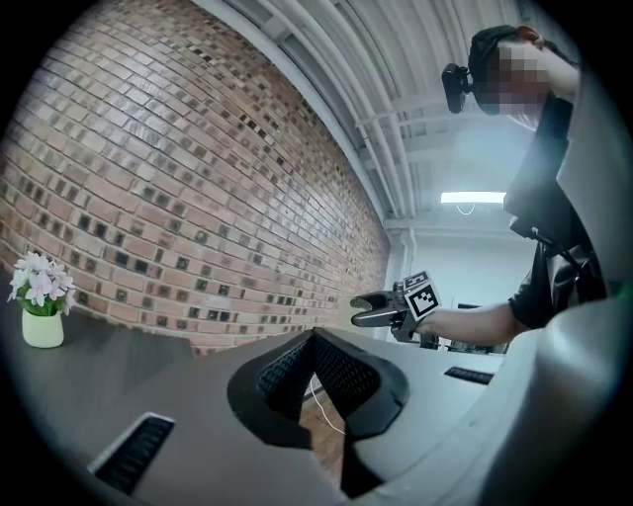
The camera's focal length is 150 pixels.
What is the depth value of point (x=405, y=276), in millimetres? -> Somewhere near 2407 millimetres.
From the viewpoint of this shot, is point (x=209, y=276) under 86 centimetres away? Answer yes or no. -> Yes
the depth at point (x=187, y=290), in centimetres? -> It's roughly 46.1 centimetres from the lens.
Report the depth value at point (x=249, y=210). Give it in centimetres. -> Somewhere near 65.4 centimetres.
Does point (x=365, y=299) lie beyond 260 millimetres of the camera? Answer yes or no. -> Yes
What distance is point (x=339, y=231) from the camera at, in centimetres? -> 128.8 centimetres, roughly.
